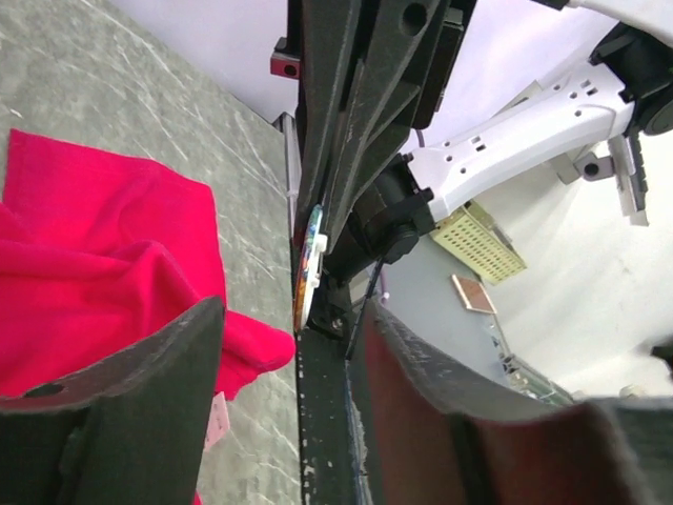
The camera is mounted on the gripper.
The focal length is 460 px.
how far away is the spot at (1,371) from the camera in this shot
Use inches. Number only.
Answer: 8.3
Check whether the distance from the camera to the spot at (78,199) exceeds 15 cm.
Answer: Yes
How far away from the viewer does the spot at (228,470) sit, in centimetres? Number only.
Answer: 30.2
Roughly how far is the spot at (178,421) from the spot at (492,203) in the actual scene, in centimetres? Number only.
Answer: 115.6
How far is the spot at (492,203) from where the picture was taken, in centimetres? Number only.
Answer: 115.7
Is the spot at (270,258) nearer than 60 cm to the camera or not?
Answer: Yes
